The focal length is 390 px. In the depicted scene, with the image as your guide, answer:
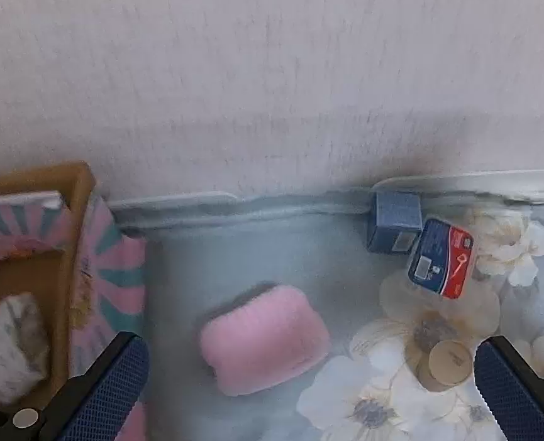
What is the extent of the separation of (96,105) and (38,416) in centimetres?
21.6

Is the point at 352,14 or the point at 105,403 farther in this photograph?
the point at 352,14

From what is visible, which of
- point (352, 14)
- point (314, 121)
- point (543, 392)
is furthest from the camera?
point (314, 121)

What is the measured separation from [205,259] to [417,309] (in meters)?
0.19

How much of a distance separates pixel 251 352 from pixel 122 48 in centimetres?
23.3

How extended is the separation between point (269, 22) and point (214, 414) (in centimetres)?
27.2

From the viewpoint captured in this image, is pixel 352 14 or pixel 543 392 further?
pixel 352 14

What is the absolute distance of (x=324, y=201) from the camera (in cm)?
34.3

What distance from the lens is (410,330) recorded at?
12.01 inches

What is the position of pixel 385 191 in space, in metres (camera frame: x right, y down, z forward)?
(0.099, -0.027, 0.328)

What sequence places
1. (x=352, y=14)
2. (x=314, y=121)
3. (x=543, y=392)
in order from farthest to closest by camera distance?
(x=314, y=121) > (x=352, y=14) > (x=543, y=392)

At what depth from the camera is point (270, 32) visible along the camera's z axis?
0.21 m

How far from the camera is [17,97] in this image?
211mm

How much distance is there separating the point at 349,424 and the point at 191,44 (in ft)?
0.95

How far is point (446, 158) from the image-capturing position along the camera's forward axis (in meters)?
0.30

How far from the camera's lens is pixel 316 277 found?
1.089ft

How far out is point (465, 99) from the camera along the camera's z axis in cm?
24.8

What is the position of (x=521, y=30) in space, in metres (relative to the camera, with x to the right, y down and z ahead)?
(0.157, -0.130, 0.191)

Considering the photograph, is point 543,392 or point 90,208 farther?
point 90,208

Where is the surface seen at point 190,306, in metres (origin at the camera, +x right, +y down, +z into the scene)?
(-0.070, 0.072, 0.317)

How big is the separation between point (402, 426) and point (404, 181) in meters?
0.21

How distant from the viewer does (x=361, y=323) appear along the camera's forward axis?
310 millimetres

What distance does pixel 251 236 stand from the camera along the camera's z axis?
354mm
